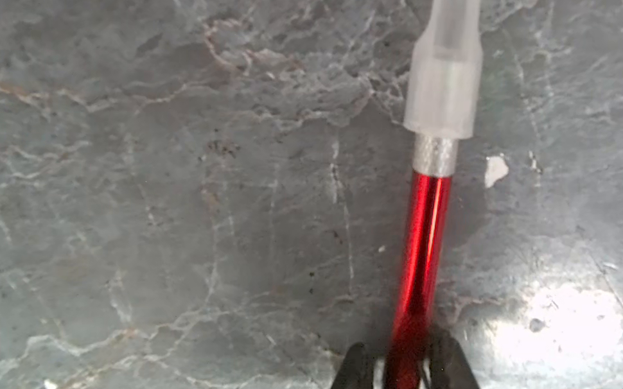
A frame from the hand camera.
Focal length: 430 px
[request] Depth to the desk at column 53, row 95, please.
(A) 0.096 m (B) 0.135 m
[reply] (A) 0.096 m
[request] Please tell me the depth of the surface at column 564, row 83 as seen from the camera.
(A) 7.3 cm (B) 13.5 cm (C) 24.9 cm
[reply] (A) 7.3 cm
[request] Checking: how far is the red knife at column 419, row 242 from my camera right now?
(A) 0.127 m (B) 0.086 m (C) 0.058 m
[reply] (B) 0.086 m
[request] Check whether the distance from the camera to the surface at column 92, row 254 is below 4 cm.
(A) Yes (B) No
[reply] (B) No
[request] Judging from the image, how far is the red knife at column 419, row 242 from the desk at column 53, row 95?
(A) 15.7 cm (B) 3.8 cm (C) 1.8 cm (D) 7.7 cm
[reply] (D) 7.7 cm
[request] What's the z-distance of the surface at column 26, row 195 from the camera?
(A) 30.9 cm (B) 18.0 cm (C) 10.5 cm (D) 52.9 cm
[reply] (C) 10.5 cm
